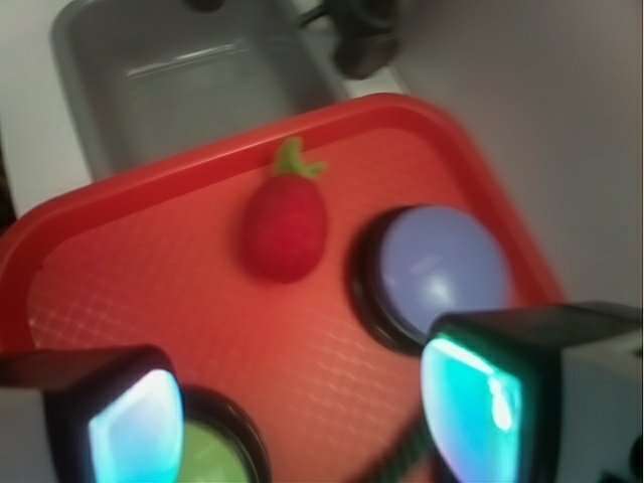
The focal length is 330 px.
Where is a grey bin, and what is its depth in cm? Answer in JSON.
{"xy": [191, 76], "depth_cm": 26.4}
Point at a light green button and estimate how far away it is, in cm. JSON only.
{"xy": [217, 458], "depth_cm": 12.6}
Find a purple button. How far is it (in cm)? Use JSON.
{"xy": [442, 270], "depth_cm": 16.0}
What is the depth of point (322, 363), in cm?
17.1
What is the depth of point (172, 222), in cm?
17.7
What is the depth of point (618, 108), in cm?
14.1
